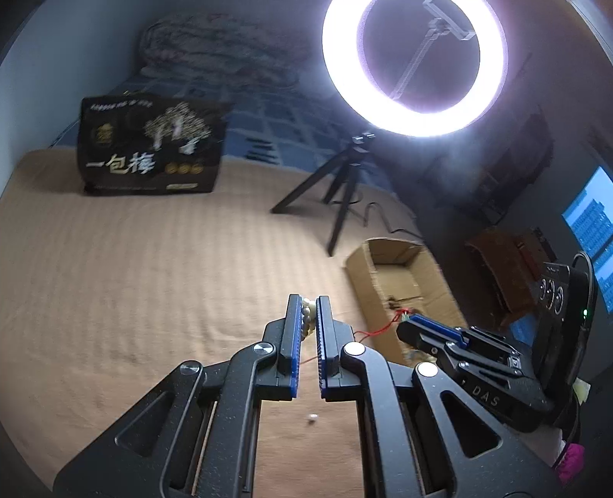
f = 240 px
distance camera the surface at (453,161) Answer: around 159.0 cm
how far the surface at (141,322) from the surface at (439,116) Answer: around 46.4 cm
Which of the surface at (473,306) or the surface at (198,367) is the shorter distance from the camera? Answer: the surface at (198,367)
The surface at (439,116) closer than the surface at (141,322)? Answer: no
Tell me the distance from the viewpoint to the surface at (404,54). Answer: around 19.9 cm
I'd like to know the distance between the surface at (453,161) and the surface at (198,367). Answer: around 210.9 cm
